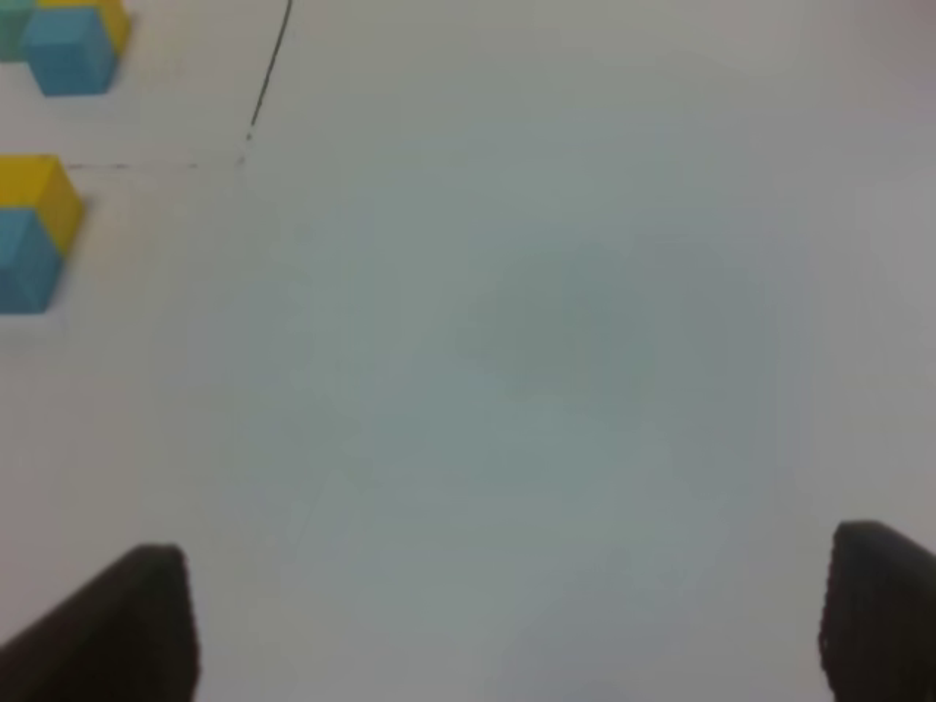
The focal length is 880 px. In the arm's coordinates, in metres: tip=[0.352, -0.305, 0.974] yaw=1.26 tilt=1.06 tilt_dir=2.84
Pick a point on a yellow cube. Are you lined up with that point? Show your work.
Yellow cube: at (38, 187)
Spot straight below the gripper: below the image
Gap right in the image ≈ -0.195 m
Gap up in the image ≈ 0.254 m
Image right, in the arm's axes = (cos(yaw), sin(yaw)) = (cos(1.26), sin(1.26)) = (0.306, 0.952)
Image up, in the arm's axes = (-sin(yaw), cos(yaw)) = (-0.952, 0.306)
Move = gap right × image right + gap up × image up = -0.195 × (0.306, 0.952) + 0.254 × (-0.952, 0.306) = (-0.301, -0.108) m
Target = tip + move = (0.352, -0.305) + (-0.301, -0.108) = (0.051, -0.413) m
Length of the move = √((-0.301)² + (-0.108)²) = 0.320 m
Lined up (within 0.02 m)? 0.320 ≥ 0.02, so no
